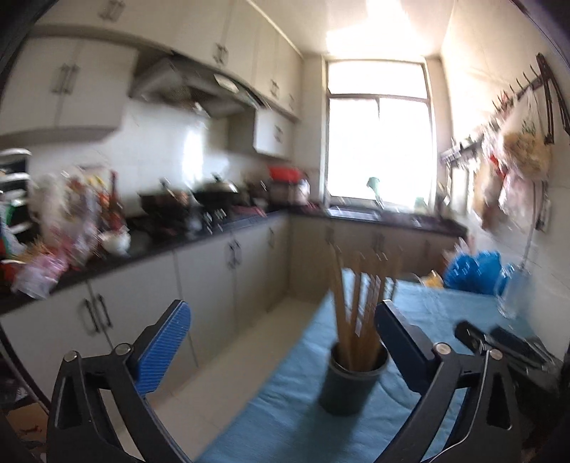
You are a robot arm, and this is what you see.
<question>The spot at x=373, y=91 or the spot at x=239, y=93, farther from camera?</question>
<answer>spot at x=373, y=91</answer>
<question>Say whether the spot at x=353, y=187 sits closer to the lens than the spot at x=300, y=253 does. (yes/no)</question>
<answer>No.</answer>
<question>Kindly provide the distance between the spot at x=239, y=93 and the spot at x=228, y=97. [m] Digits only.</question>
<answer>0.07</answer>
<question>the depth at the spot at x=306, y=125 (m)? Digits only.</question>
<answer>2.13</answer>
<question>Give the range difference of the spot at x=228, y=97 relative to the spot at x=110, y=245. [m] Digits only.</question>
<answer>0.49</answer>
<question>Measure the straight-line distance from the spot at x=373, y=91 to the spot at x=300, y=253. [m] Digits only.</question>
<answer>1.90</answer>
